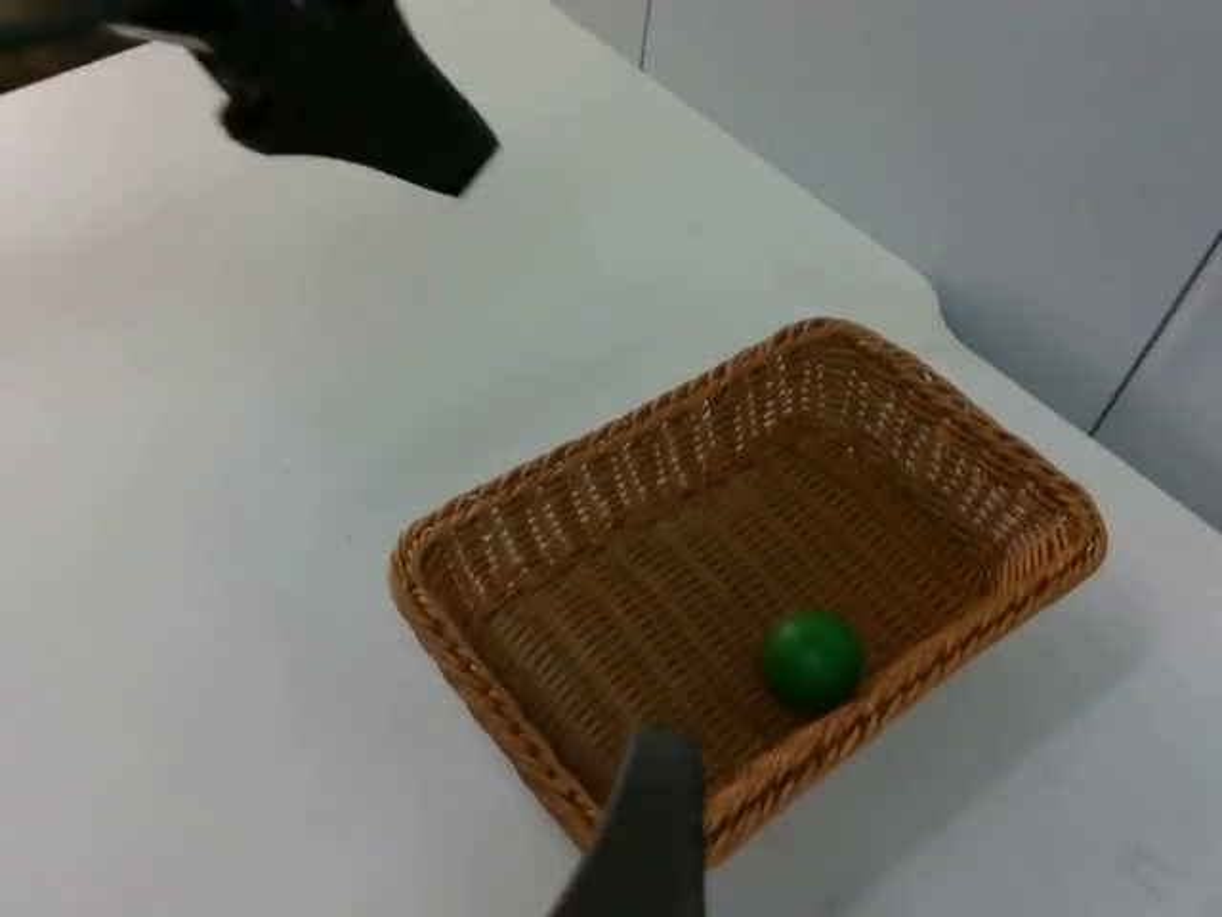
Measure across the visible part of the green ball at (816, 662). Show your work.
Physical size ≈ 4.4 cm
Endpoints: (762, 662), (863, 662)
Size in pixels = 863 - 762 = 101 px
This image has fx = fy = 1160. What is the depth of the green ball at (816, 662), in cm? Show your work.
Depth = focal length · physical size / size in pixels = 1160 · 4.4 / 101 = 50.5 cm
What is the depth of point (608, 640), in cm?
55.0
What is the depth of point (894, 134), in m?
0.719
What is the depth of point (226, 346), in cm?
65.4
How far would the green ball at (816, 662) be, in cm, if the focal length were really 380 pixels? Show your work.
Depth = focal length · physical size / size in pixels = 380 · 4.4 / 101 = 16.6 cm
